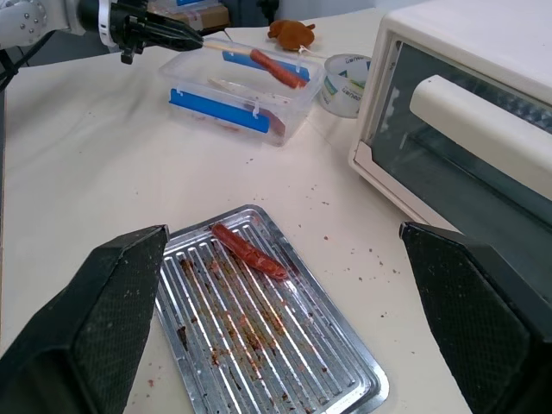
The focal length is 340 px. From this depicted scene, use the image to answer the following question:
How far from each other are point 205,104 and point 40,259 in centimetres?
25.2

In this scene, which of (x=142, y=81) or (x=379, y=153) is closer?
(x=379, y=153)

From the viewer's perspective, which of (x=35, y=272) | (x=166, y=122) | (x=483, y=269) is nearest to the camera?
(x=483, y=269)

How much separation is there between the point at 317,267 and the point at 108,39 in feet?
1.24

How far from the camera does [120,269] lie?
7.1 cm

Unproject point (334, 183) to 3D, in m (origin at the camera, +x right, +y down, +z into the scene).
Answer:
(0.075, -0.027, 0.412)

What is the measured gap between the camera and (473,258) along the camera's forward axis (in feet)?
0.24

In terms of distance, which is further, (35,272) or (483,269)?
(35,272)

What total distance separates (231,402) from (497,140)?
0.26 meters

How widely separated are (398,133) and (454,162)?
58 mm

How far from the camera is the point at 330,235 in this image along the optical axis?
358mm

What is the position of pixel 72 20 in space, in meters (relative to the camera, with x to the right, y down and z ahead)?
(-0.239, -0.223, 0.410)

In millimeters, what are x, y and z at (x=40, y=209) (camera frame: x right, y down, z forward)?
(-249, 4, 368)

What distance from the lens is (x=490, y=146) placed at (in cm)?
22.0

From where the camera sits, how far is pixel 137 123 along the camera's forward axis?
476 mm

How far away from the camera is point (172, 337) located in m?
0.28

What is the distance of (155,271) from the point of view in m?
0.09

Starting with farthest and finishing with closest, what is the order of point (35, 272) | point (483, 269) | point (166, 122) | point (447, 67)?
point (166, 122)
point (35, 272)
point (447, 67)
point (483, 269)

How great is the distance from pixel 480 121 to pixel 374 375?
19.7 cm

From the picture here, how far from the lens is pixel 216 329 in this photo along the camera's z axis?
28.4cm

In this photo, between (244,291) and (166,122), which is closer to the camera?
(244,291)

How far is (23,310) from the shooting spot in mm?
291

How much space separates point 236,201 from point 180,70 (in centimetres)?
24.9
